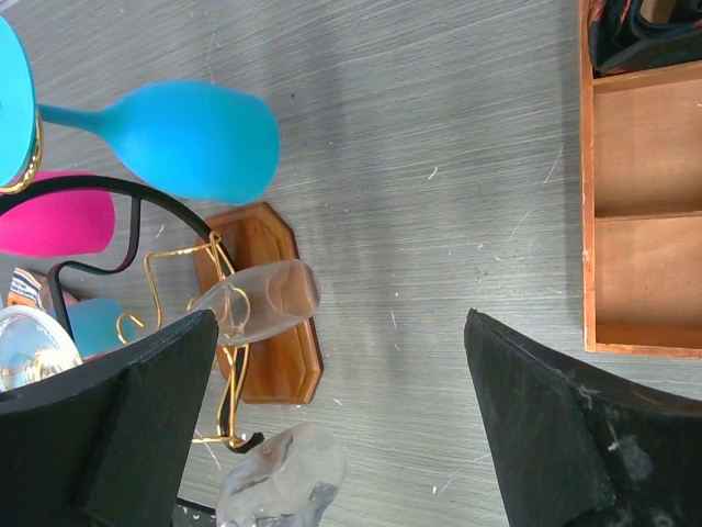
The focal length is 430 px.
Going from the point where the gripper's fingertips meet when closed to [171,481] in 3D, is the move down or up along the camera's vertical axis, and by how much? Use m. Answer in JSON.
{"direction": "down", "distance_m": 0.038}

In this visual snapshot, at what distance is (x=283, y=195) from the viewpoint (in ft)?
1.426

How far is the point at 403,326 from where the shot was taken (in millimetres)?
399

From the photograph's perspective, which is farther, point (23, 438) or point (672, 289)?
point (672, 289)

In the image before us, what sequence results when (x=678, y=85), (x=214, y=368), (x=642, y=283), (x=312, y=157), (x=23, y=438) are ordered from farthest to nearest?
1. (x=214, y=368)
2. (x=312, y=157)
3. (x=642, y=283)
4. (x=678, y=85)
5. (x=23, y=438)

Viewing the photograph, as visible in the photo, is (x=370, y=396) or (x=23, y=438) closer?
(x=23, y=438)

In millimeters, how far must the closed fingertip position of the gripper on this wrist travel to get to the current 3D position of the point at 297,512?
194

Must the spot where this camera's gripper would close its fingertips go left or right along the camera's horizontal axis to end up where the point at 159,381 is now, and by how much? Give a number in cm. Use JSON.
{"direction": "left", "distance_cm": 4.3}

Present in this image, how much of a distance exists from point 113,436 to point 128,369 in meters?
0.014

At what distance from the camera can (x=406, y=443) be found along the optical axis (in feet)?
1.373

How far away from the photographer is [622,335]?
29.5 centimetres

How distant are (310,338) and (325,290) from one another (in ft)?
0.170

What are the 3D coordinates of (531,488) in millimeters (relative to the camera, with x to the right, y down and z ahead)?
(42, 50, 97)

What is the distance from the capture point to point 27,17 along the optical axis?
57.3cm

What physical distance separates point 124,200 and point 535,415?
0.569 m

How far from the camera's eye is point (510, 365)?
10.8 cm

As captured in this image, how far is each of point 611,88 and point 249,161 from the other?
243mm

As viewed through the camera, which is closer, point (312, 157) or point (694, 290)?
point (694, 290)

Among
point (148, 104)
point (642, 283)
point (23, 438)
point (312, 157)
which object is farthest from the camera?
point (312, 157)

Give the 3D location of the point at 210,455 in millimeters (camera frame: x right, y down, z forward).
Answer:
(-175, 241, 554)

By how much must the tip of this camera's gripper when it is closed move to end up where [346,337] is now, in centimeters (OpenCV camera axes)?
(0.3, 5.1, 28.0)

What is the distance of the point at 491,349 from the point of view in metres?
0.122

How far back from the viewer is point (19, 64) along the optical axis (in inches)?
6.76

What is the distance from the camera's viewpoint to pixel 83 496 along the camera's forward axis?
0.076m

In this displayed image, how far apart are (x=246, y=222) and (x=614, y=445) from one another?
1.347 feet

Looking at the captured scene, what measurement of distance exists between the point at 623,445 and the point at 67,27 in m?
0.703

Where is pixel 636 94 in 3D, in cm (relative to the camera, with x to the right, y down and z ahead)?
(19.7, -11.7, 28.8)
